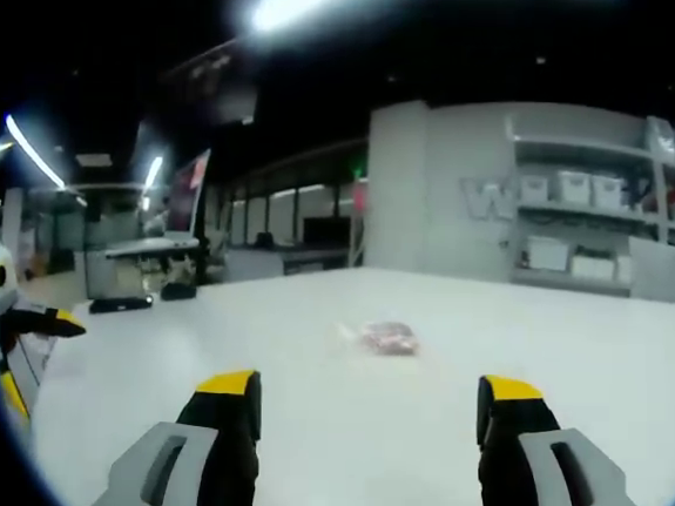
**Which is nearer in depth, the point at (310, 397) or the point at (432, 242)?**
The point at (310, 397)

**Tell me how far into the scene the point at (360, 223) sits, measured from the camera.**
2801 mm

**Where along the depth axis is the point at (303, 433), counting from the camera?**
154 mm

